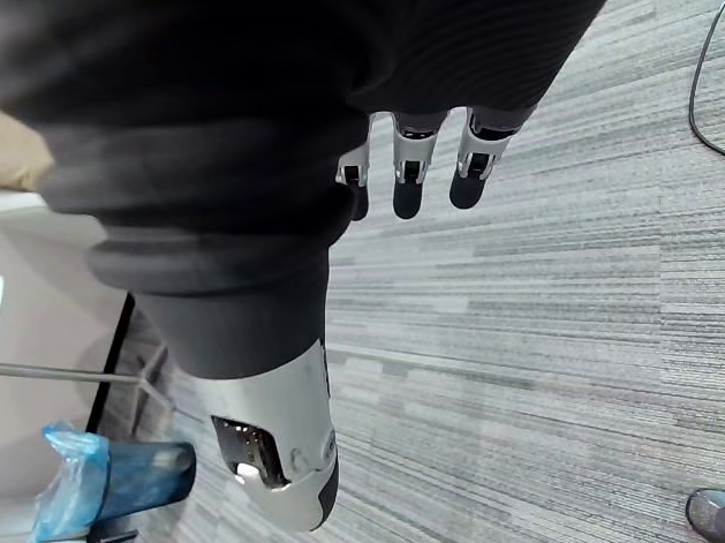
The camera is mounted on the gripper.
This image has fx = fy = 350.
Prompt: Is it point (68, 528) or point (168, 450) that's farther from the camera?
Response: That's point (168, 450).

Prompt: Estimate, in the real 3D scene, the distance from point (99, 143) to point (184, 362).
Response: 36 millimetres

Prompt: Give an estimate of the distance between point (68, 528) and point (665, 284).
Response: Around 1373 millimetres, point to point.

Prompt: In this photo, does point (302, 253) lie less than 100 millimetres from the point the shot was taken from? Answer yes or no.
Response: Yes.

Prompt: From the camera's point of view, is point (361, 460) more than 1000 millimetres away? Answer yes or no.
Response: No.

